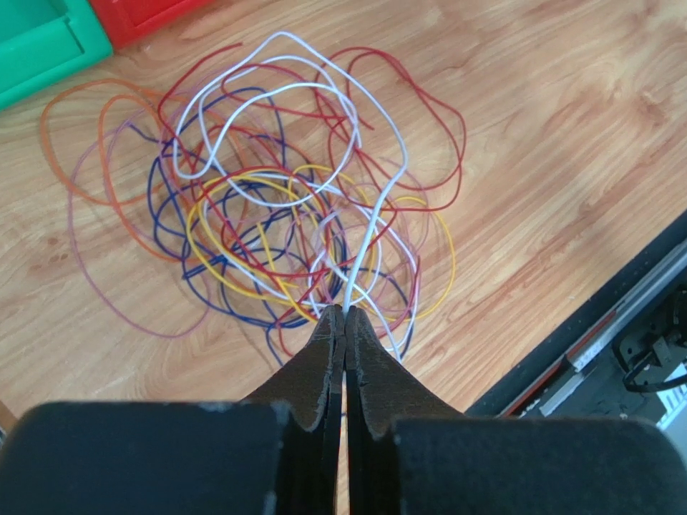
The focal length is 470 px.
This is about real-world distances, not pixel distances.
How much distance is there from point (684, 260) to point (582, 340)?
161 millimetres

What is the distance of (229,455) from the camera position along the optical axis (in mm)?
31

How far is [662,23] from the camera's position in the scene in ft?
1.589

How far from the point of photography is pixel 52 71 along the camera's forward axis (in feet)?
0.854

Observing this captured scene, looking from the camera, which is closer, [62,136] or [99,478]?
[99,478]

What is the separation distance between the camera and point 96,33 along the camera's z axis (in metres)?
0.262

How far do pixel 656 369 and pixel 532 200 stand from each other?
0.718ft

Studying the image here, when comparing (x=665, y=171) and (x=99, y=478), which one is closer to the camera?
(x=99, y=478)

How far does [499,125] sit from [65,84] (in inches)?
13.06

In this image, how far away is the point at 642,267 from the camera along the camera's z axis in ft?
1.550

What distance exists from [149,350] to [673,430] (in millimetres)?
512

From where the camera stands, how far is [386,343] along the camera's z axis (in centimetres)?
36.4

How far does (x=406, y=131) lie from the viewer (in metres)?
0.375

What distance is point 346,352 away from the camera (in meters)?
0.104

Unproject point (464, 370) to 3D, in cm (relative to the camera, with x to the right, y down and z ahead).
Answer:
(10.2, 9.5, 38.8)

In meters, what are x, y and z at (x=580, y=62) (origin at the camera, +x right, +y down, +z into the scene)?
(0.227, -0.187, 0.442)
